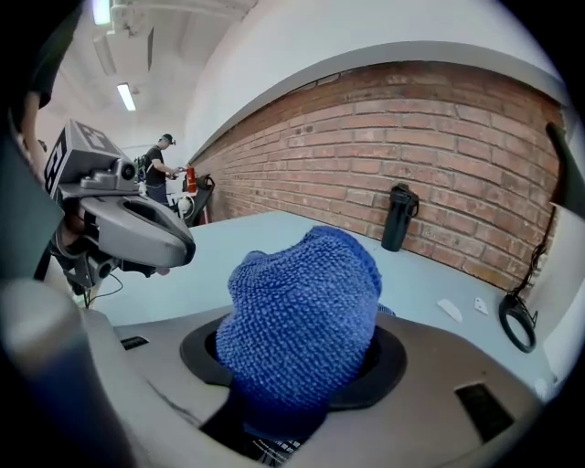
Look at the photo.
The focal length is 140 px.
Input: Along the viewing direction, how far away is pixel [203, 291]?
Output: Its depth is about 0.227m.
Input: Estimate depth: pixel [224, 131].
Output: I'd say 1.117m.
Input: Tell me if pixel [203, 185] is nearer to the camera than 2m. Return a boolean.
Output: true
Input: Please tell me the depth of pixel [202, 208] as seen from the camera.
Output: It's roughly 1.216m from the lens.
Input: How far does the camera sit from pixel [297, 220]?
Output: About 0.660m.
